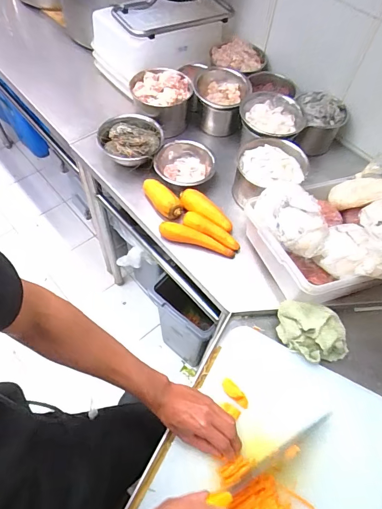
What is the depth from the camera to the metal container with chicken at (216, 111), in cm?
102.0
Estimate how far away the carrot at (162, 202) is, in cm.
84.9
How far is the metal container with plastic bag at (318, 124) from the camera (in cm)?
98.2
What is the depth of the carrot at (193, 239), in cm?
80.1
